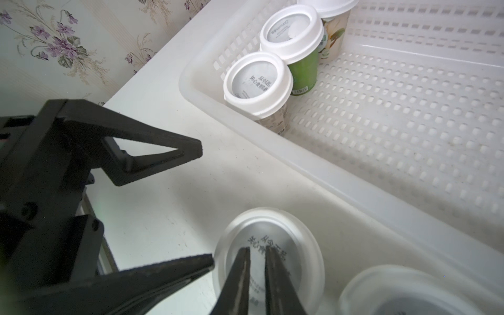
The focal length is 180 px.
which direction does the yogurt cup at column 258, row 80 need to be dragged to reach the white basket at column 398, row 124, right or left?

right

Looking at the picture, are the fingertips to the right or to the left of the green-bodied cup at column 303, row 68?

left

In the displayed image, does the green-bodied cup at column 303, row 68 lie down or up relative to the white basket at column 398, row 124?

up

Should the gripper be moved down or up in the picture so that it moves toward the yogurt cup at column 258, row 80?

up

